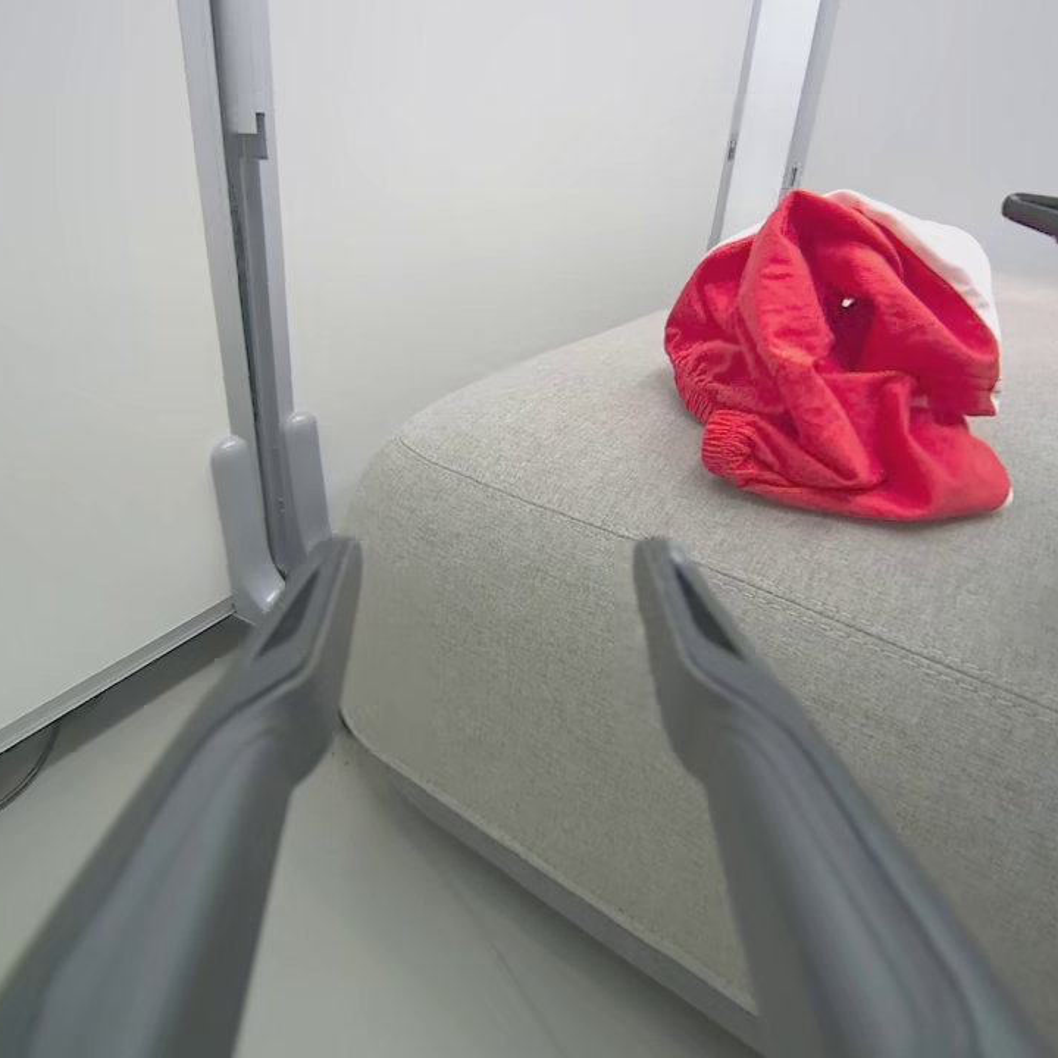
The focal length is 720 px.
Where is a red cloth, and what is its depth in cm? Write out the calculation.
Pixel: (830, 391)
Edges: (817, 195), (847, 514)
Size in the image = sqrt((847 - 817)^2 + (514 - 195)^2) = 320 px
Actual size ≈ 15.8 cm
Distance from the camera = focal length * actual size / size in the image = 720 * 15.8 / 320 = 35.5 cm
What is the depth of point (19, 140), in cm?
43.2
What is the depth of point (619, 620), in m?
0.340
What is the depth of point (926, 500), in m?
0.314
